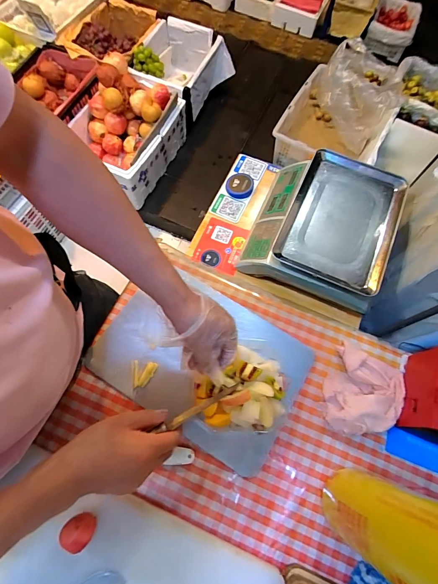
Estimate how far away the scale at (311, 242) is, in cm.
78.0
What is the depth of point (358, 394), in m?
0.514
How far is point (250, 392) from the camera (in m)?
0.480
